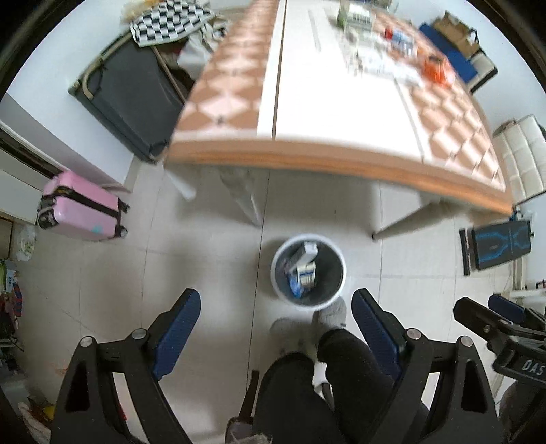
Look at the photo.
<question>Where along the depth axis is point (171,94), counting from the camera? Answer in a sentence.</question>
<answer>Point (171,94) appears at a camera distance of 84.7 cm.</answer>
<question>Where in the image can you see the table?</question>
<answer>(307,153)</answer>
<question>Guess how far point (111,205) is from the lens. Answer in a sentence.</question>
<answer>Looking through the camera, point (111,205) is about 82.0 cm away.</answer>
